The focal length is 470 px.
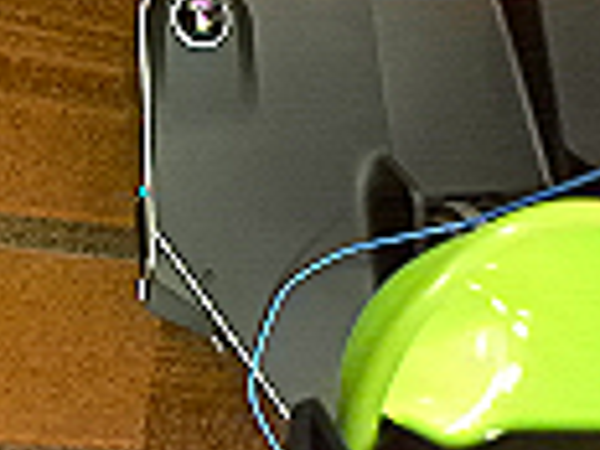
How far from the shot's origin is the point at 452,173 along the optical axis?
51.3cm

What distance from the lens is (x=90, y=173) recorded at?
66.3cm

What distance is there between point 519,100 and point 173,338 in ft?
1.809

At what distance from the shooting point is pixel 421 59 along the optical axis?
0.536 m

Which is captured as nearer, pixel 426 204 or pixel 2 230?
pixel 426 204

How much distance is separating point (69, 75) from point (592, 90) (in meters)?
0.673

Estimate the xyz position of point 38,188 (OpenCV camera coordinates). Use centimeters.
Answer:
(-36.1, -5.0, 61.4)

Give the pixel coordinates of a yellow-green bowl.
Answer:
(519, 323)

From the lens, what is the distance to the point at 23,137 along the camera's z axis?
605mm

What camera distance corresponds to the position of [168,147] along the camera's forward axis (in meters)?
0.406

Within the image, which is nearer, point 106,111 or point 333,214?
point 333,214

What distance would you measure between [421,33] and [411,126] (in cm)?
11.7

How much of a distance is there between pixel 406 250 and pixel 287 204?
11.5cm

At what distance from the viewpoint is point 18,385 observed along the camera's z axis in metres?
0.629

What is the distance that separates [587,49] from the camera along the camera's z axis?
55.5 cm

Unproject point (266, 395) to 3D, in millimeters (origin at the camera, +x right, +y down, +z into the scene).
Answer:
(-31, 156, 430)

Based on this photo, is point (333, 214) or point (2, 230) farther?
point (2, 230)

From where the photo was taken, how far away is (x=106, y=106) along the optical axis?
2.256ft
